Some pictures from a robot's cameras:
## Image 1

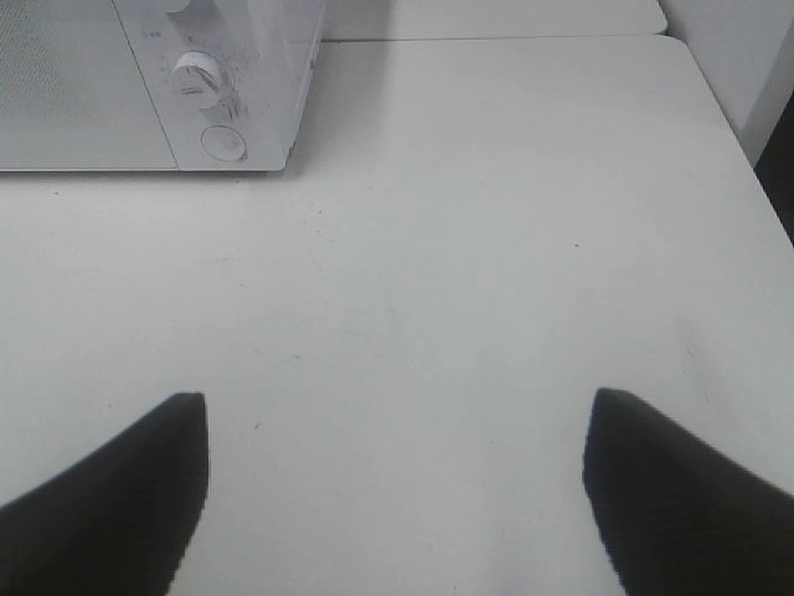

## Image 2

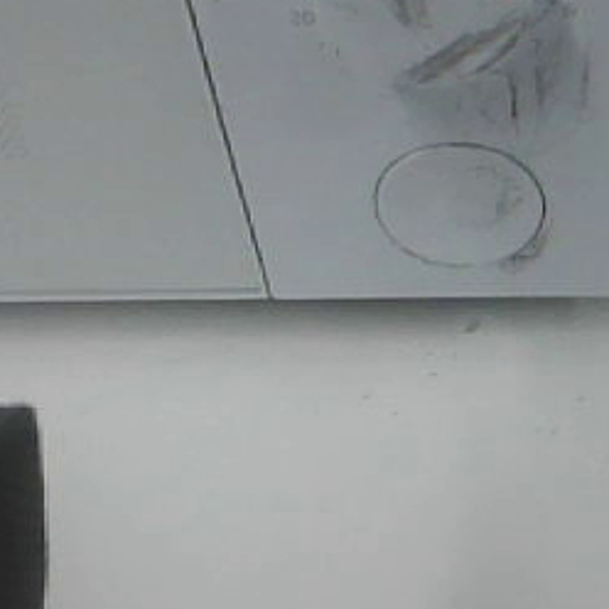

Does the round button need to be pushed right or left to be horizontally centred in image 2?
left
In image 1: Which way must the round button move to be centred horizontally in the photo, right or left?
right
